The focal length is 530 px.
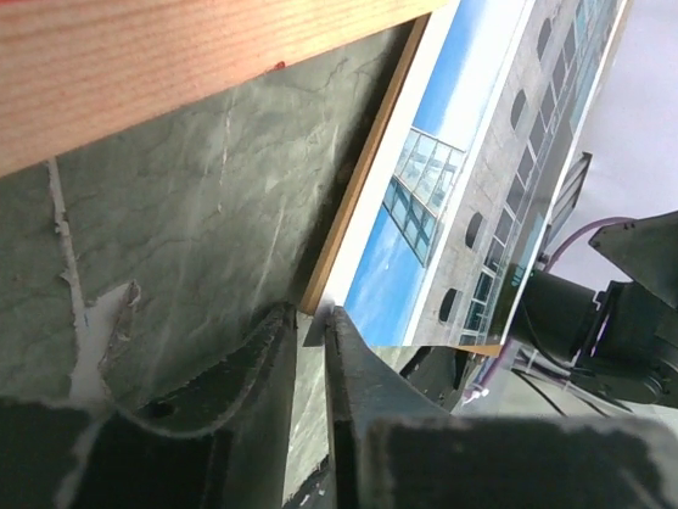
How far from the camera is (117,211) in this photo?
0.09 meters

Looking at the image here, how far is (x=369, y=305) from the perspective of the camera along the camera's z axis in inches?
6.89

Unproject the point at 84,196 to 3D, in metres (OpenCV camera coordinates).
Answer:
(-0.041, -0.009, 0.083)

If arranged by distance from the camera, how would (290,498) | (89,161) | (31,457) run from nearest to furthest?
(31,457) < (89,161) < (290,498)

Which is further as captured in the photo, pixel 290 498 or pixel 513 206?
pixel 513 206

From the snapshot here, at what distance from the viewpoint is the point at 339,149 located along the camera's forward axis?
0.14 meters

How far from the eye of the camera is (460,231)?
0.23m

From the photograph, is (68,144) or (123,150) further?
(123,150)

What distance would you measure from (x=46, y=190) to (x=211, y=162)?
0.03 metres

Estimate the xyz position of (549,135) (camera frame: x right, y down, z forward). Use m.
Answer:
(0.128, -0.072, 0.320)

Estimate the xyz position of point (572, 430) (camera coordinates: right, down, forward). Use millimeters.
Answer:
(15, 11, 34)

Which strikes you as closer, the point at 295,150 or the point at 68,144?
the point at 68,144

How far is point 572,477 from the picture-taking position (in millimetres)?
32

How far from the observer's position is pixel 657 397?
364 millimetres

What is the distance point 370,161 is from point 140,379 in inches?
3.26

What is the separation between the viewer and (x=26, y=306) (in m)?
0.08

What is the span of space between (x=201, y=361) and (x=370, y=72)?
0.09 m

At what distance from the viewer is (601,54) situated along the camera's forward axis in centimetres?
37.9

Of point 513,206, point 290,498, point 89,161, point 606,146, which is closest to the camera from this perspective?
point 89,161

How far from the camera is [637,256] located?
297mm

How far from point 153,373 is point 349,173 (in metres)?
0.08

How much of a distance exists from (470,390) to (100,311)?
421mm
